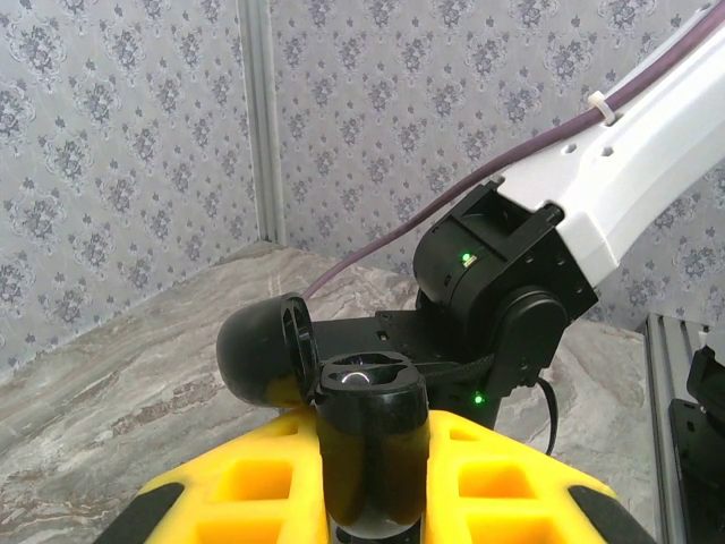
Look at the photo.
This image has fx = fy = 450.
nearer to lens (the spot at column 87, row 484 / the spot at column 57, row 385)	The spot at column 87, row 484
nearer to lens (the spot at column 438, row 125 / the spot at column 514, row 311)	The spot at column 514, row 311
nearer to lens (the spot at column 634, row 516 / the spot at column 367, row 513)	The spot at column 367, row 513
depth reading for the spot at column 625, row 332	25 inches
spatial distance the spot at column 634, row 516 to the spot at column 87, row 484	20 inches
